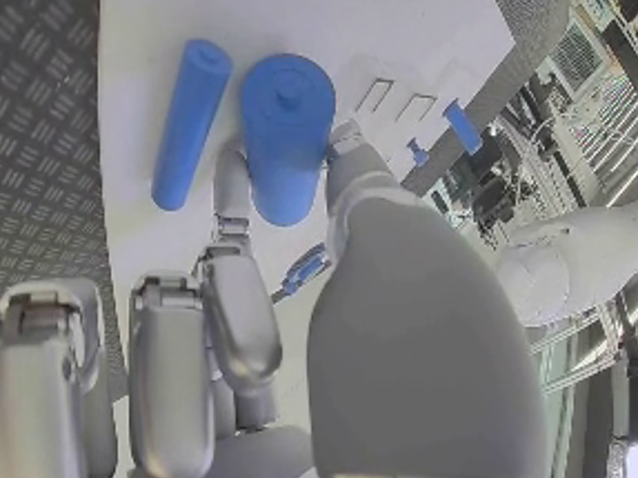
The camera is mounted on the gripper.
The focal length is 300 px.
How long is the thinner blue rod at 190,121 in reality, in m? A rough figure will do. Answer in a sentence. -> The span of the thinner blue rod at 190,121 along its longest direction is 0.05 m.
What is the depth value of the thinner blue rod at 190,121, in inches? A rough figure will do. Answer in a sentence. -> The thinner blue rod at 190,121 has a depth from the camera of 3 in.
